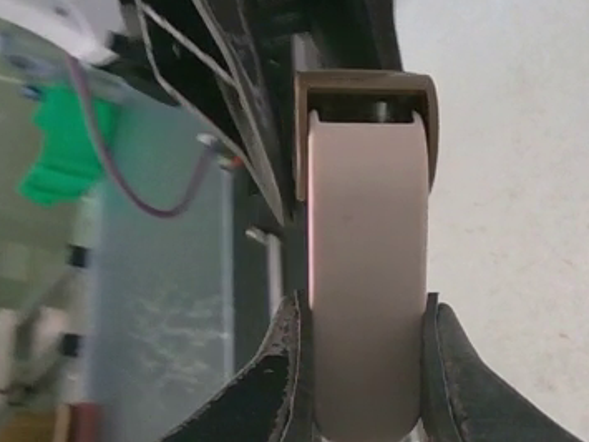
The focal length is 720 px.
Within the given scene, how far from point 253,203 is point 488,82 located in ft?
0.864

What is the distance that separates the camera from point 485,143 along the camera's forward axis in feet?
1.317

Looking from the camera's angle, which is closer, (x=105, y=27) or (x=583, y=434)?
(x=583, y=434)

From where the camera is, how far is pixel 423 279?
0.430 ft

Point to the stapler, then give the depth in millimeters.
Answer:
(365, 253), 131 millimeters

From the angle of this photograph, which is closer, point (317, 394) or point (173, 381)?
point (317, 394)

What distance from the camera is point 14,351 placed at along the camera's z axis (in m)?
1.141

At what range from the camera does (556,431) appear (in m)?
0.079

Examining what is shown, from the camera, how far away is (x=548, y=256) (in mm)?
345

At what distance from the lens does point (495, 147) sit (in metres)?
0.393

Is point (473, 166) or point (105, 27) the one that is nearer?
point (473, 166)

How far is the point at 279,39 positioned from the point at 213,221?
0.502 metres

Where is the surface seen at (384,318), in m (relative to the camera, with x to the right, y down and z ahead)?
(0.017, 0.018, 0.131)

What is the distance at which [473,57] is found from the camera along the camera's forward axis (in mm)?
425

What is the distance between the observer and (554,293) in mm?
336

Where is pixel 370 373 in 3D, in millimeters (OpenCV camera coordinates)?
(14, 28, 132)

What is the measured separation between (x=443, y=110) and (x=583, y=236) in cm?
14.1

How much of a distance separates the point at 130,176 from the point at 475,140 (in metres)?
0.589
